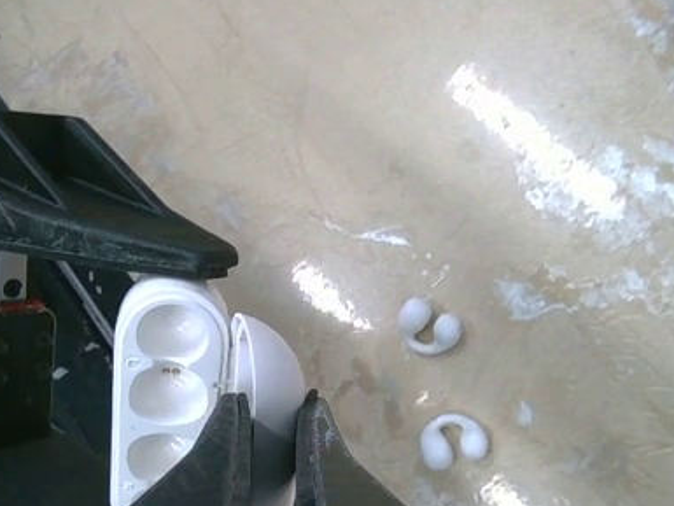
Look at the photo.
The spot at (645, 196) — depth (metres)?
About 0.283 m.
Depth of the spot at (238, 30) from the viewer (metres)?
About 0.391 m.
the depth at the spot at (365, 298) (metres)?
About 0.325 m.
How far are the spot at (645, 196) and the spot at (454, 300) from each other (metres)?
About 0.085 m.
